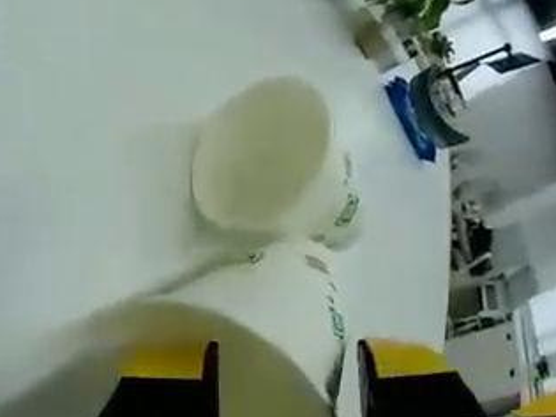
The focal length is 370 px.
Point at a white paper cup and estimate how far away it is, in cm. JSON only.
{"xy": [270, 170], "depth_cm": 15.4}
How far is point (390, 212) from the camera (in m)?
0.42
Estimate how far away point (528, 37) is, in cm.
420.9
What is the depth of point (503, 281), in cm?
276.9
